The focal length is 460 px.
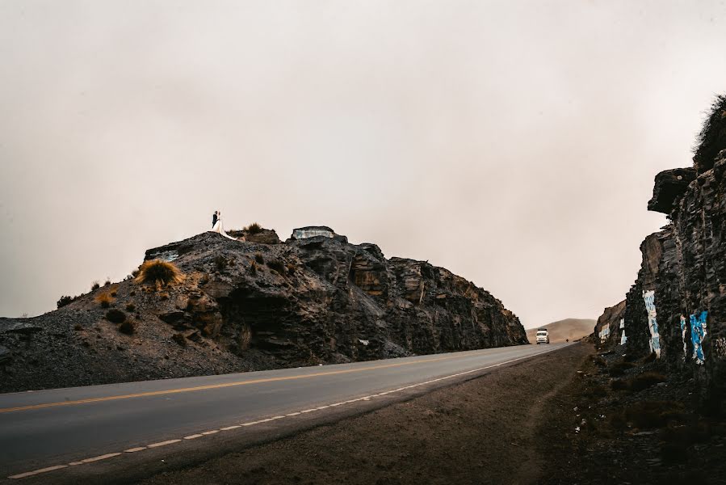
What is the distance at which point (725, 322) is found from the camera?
784 cm

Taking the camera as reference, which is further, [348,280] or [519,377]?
[348,280]

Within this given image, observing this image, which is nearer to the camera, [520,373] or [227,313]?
[520,373]

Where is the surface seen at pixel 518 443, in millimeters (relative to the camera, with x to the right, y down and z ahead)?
(2662, 3445, 7836)

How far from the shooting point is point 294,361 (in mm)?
29000

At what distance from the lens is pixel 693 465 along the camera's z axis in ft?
18.1

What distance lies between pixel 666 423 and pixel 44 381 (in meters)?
18.5

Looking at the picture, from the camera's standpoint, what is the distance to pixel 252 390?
11.9 m

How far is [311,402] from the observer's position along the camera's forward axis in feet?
32.0

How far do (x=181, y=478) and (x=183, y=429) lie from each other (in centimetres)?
236

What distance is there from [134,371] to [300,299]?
16086 mm

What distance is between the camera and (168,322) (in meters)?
24.3

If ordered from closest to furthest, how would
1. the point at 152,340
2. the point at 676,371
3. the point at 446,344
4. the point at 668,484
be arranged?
1. the point at 668,484
2. the point at 676,371
3. the point at 152,340
4. the point at 446,344

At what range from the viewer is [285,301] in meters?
31.0

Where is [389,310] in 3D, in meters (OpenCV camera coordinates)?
(3.17, 8.12, 54.31)

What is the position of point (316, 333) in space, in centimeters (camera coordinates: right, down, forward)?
(-331, 652, 3278)

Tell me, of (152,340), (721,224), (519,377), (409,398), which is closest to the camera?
(721,224)

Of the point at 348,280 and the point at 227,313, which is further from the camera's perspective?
the point at 348,280

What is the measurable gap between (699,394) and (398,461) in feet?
21.2

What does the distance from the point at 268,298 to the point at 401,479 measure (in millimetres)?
25653

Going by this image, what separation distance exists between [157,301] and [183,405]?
17739 mm

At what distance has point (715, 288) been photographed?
838 centimetres

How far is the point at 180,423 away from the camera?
7.32 meters
